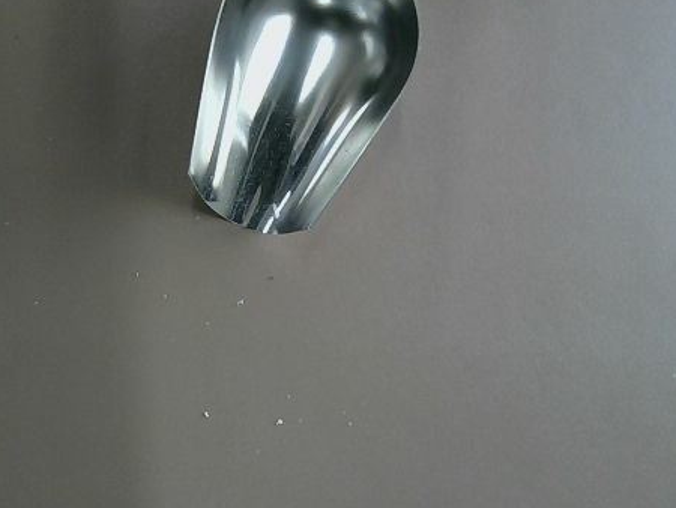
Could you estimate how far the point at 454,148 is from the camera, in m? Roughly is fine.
0.38
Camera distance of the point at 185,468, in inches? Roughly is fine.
14
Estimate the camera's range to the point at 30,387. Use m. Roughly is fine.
0.35
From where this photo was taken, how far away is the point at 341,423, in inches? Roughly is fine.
15
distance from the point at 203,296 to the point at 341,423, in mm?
101
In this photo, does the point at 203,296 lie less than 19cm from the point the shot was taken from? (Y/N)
N
